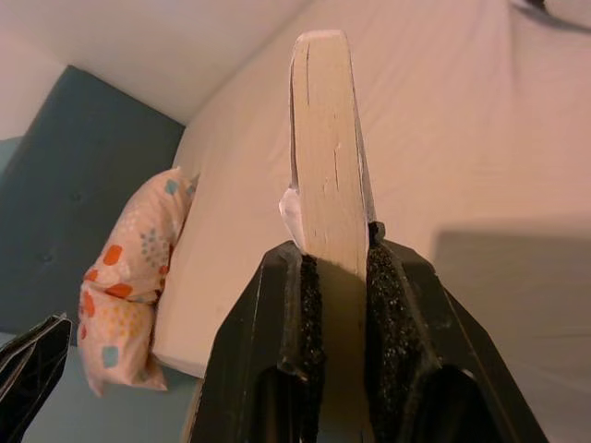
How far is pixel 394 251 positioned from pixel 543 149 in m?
0.297

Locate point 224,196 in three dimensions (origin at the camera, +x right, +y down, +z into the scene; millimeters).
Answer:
(-161, -53, 854)

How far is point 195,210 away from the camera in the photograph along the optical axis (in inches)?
39.20

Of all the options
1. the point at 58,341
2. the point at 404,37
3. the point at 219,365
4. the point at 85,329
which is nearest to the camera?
the point at 219,365

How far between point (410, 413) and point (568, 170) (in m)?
0.302

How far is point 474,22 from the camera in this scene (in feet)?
1.408

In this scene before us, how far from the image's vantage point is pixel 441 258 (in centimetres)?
34.6

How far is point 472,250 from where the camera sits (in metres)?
0.324

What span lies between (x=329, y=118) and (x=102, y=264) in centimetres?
100.5

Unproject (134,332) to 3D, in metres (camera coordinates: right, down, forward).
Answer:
(-0.393, 0.277, 0.905)

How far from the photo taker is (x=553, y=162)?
29.6 cm

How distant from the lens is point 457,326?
0.207 feet

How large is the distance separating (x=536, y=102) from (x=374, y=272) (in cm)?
33.6

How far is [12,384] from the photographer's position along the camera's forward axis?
0.678 ft

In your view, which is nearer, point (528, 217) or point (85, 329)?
point (528, 217)

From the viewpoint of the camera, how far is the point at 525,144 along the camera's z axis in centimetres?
32.0

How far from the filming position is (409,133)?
1.462ft

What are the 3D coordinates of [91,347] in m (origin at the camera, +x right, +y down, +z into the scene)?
(-0.494, 0.311, 0.899)

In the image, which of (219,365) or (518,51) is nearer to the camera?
(219,365)

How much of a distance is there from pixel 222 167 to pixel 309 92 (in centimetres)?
87.6

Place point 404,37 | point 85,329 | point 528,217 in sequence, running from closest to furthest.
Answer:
point 528,217
point 404,37
point 85,329

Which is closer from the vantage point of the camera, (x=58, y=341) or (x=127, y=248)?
(x=58, y=341)

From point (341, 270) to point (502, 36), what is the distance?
41.9 centimetres
